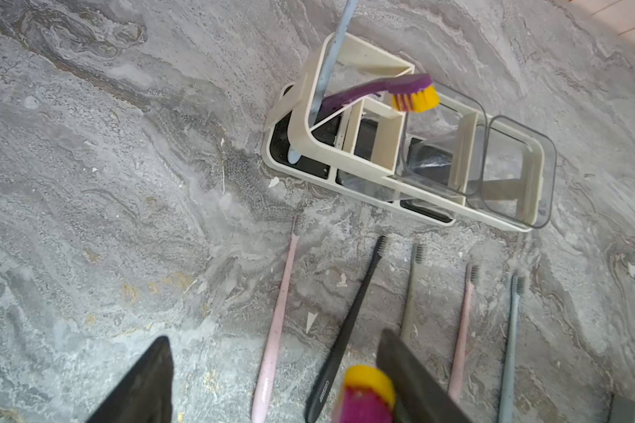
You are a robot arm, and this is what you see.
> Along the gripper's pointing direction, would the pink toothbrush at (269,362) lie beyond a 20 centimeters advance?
nope
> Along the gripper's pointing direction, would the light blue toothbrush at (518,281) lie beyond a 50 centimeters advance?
nope
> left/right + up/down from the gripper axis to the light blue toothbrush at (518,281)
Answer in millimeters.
290 millimeters to the right, 198 millimeters down
